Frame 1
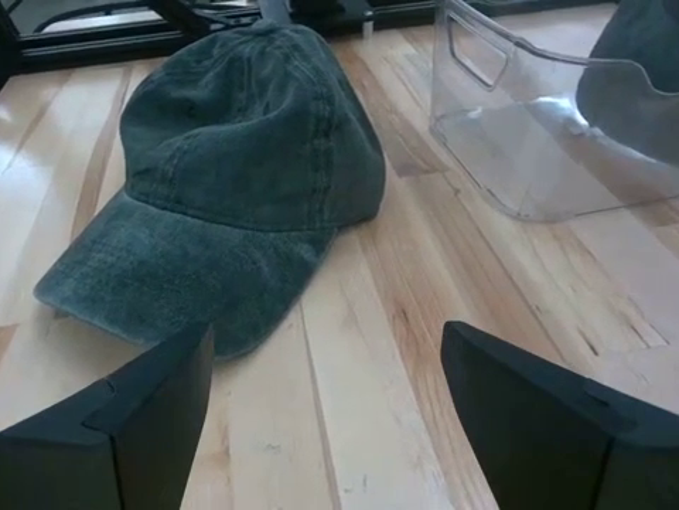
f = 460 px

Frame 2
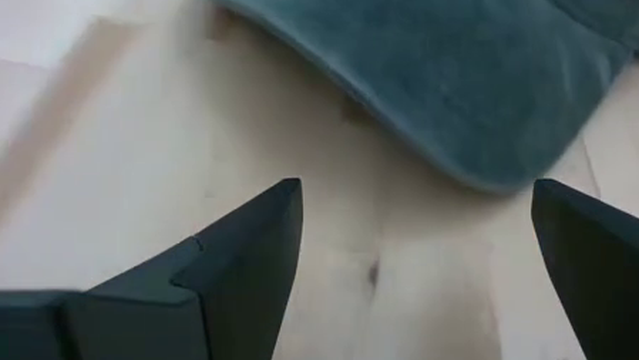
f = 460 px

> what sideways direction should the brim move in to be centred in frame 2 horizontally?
left
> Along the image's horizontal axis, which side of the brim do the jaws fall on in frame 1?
right
